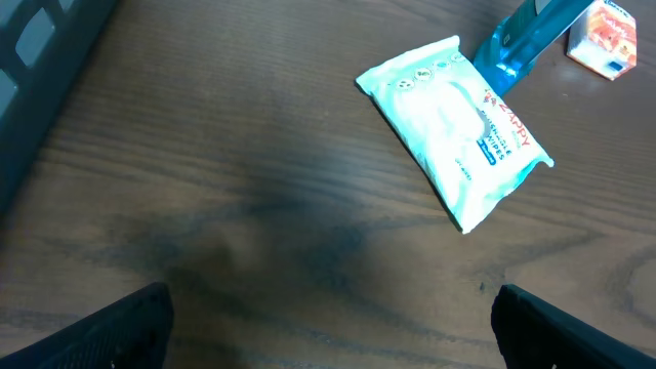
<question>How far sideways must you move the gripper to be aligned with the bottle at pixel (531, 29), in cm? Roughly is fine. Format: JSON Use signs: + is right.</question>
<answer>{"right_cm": 14}</answer>
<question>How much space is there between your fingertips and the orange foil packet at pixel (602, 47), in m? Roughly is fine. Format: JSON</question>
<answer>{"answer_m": 0.35}</answer>
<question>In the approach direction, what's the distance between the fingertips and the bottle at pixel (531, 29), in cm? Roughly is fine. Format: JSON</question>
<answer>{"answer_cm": 18}</answer>
